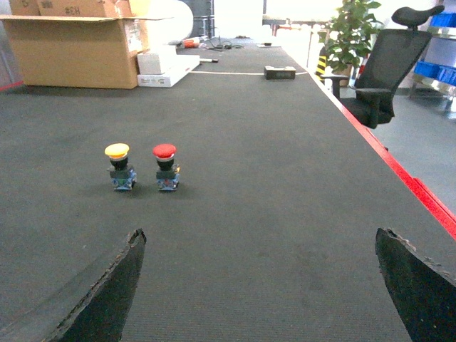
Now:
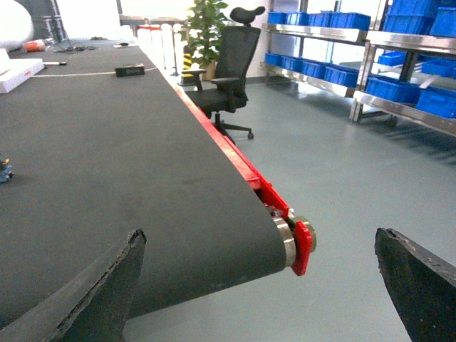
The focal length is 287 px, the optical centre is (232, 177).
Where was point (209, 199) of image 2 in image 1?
hidden
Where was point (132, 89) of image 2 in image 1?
[285, 95]
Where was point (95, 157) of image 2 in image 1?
[258, 177]
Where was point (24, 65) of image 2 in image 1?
[186, 61]
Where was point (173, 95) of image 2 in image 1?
[332, 108]
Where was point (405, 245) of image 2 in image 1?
on the gripper
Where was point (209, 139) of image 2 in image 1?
[396, 179]
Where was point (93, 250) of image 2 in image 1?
[275, 329]
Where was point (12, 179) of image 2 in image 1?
[178, 188]
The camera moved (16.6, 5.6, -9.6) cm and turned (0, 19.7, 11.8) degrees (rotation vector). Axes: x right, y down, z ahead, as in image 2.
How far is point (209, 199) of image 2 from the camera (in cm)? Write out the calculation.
Match in image 1: hidden, so can't triangulate
Estimated depth ≈ 50.2 cm
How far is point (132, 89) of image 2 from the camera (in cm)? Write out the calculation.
Match in image 1: (285, 95)
Lens distortion: small
Without the rotation = (285, 95) rotated by (0, -19.7, -11.8) degrees = (168, 96)
Parallax in x = 168 - 132 = 36 px
Pixels from centre = 168 - 232 = -64 px
Depth = (focal length · move right - pixels from centre · move ahead) / parallax = (287 · 16.6 - (-64) · (-9.6)) / 36 = (4764.2 - 614.4) / 36 = 4149.8 / 36 = 115.3 cm
